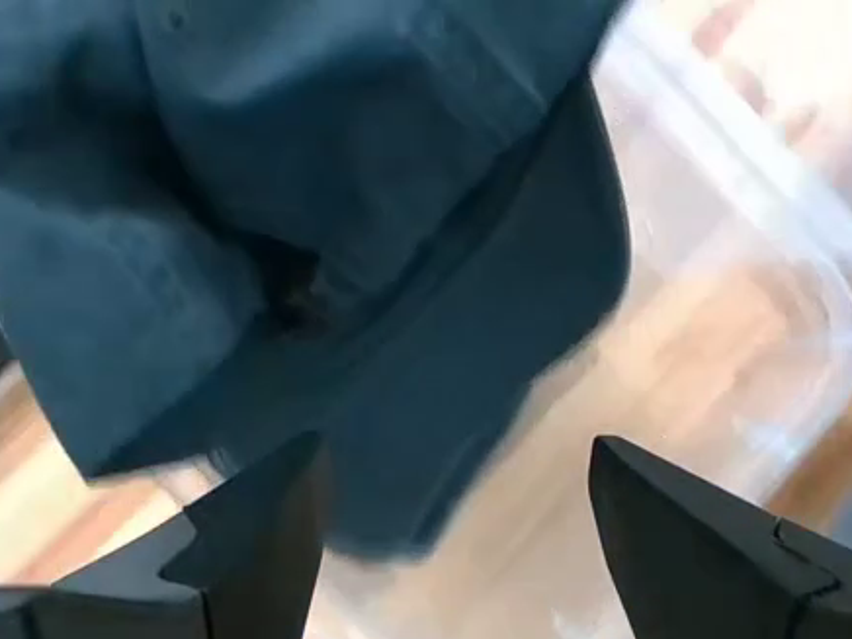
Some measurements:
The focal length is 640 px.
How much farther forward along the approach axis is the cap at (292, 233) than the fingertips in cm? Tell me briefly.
Still 9.6 centimeters.

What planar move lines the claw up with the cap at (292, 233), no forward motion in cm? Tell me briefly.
4.8 centimeters to the left and 2.5 centimeters up, roughly.

